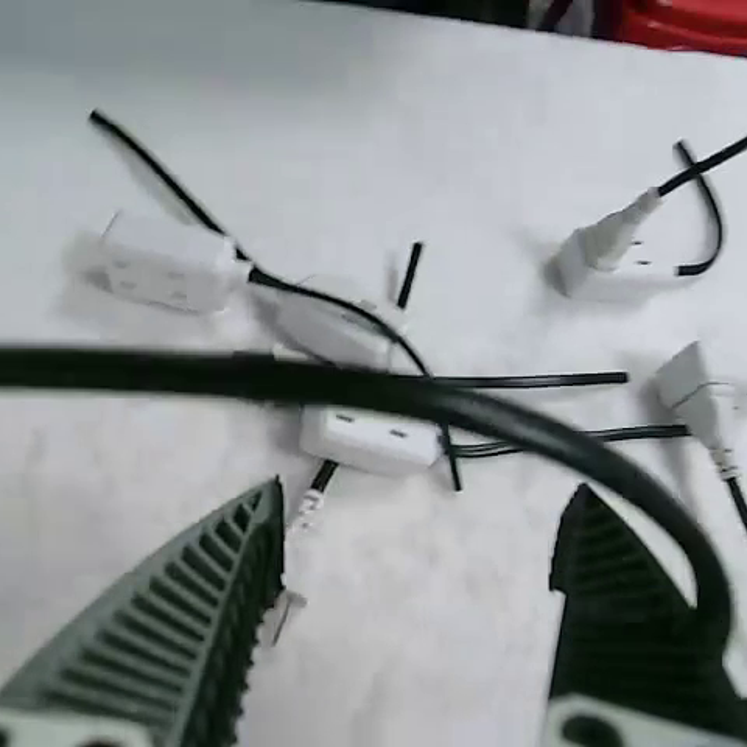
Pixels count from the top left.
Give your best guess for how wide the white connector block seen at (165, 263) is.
About 3.4 centimetres
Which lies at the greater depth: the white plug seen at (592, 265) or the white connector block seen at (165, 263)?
The white plug
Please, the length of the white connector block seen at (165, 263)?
About 5.7 centimetres
